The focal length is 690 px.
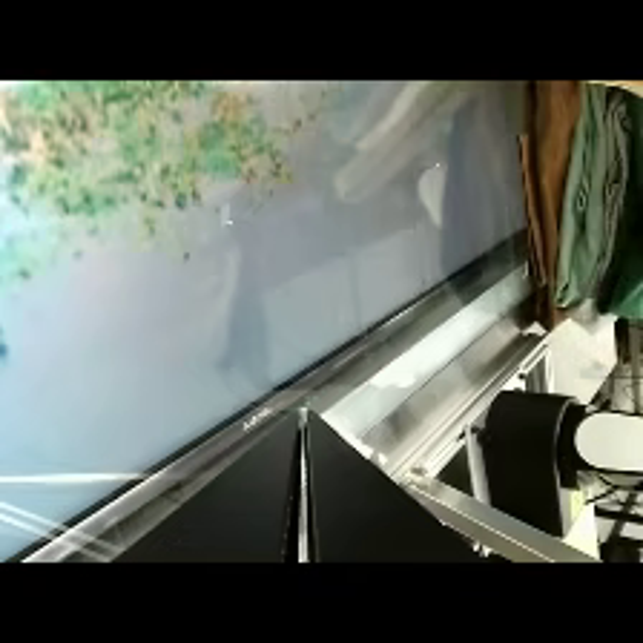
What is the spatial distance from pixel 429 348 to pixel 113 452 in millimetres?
335

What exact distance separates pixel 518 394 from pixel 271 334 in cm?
33.3

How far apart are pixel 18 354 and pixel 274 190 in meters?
0.212

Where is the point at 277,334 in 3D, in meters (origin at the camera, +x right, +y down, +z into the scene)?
(-0.016, 0.001, 0.487)

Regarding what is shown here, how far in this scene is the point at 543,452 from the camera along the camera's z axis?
2.121 feet

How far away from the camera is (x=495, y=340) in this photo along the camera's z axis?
0.766 m

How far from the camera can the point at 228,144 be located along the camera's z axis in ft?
1.435

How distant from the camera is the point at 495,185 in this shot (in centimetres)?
74.8

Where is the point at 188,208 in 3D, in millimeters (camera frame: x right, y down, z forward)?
(-67, -75, 415)

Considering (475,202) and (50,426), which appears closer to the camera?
(50,426)

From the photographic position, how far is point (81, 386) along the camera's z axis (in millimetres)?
366

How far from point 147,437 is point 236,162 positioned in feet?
0.600

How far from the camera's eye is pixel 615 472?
0.608m

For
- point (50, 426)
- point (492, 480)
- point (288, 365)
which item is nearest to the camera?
point (50, 426)

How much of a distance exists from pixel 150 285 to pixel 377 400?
0.788ft

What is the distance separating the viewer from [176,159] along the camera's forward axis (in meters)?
0.406

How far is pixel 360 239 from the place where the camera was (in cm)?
55.8

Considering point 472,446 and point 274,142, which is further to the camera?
point 472,446

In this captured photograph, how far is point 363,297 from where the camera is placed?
0.566 metres

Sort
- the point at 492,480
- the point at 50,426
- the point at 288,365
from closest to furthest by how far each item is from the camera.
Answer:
the point at 50,426, the point at 288,365, the point at 492,480

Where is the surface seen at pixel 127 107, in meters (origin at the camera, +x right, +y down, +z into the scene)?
(-0.094, -0.123, 0.376)

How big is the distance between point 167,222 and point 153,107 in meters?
0.065

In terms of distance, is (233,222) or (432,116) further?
(432,116)
